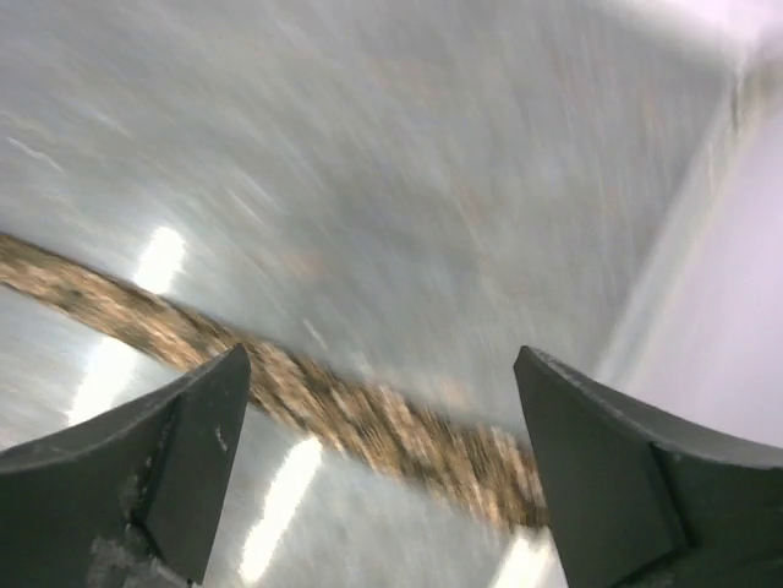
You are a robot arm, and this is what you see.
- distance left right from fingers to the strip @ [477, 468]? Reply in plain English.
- With respect to the gripper tips, the lateral displacement of the strip @ [477, 468] is 3.1 inches right.
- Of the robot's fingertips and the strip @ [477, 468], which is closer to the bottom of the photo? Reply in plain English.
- The strip @ [477, 468] is closer to the bottom edge than the robot's fingertips.
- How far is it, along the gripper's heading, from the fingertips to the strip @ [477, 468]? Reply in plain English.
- In the pointing direction, the distance still to close between the jaws and the strip @ [477, 468] is 2.7 inches.
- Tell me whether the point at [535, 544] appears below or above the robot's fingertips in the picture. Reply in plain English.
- In the picture, the point at [535, 544] is below the robot's fingertips.
